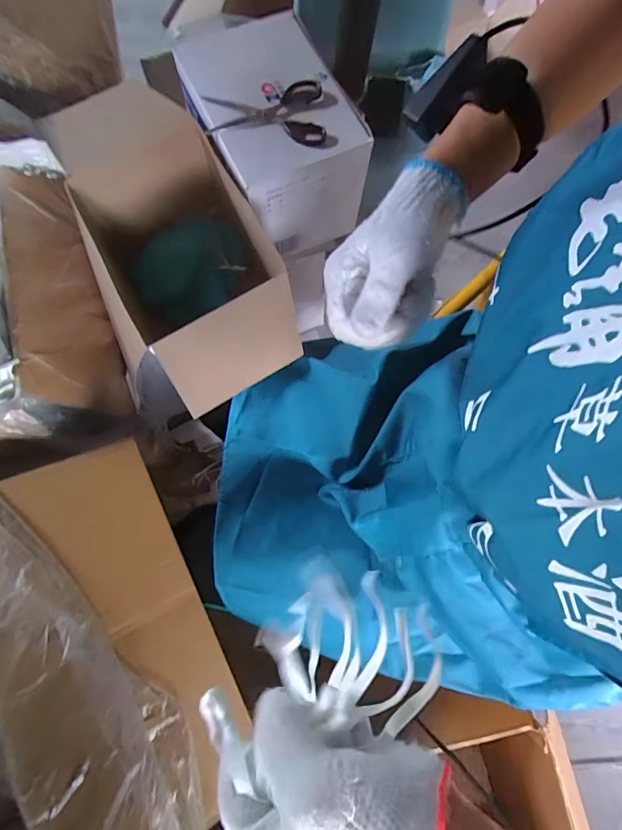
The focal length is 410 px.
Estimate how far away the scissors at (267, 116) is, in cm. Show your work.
Edges: (202, 99), (322, 88)
Real size across the view: about 16.3 cm
Size in the image = sqrt((322 - 202)^2 + (99 - 88)^2) = 121 px
Distance = focal length * real size / size in the image = 410 * 16.3 / 121 = 55.2 cm
